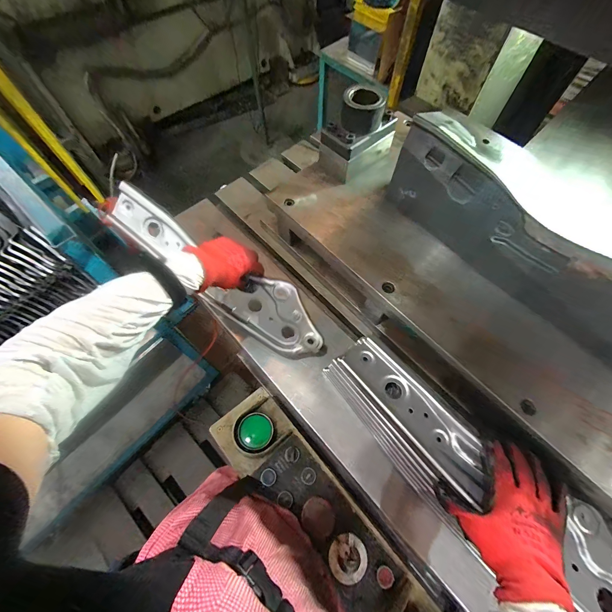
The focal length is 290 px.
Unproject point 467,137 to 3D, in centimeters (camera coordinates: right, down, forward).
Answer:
(23.7, -24.9, 42.6)

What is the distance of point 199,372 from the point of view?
53.79 inches

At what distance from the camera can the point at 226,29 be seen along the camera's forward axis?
1973 millimetres

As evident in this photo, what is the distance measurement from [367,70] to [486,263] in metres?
1.276

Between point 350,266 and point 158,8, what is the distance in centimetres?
235.1

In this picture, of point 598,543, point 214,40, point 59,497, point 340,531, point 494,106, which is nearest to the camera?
point 598,543

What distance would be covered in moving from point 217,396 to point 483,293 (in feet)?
4.194

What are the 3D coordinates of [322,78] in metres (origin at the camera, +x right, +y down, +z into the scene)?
(0.076, -1.062, 1.350)

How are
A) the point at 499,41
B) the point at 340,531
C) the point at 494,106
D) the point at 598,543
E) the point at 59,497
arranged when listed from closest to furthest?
1. the point at 598,543
2. the point at 340,531
3. the point at 499,41
4. the point at 494,106
5. the point at 59,497

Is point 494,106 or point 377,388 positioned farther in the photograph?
point 494,106

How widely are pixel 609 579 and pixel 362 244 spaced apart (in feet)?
1.676

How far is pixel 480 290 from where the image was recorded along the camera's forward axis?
45.7cm

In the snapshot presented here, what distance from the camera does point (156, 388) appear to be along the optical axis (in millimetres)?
1267

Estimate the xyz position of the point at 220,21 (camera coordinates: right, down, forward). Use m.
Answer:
(-0.554, -1.837, 1.865)

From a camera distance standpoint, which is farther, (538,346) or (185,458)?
(185,458)

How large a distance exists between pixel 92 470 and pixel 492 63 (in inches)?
75.12

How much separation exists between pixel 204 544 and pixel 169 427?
1.157 metres

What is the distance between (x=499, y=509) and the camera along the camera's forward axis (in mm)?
319

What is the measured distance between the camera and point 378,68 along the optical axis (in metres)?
1.091

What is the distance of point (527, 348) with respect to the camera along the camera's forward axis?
442mm

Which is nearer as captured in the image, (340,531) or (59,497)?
(340,531)

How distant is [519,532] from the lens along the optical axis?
30.2 cm

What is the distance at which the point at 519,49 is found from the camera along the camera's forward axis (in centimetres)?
70.3
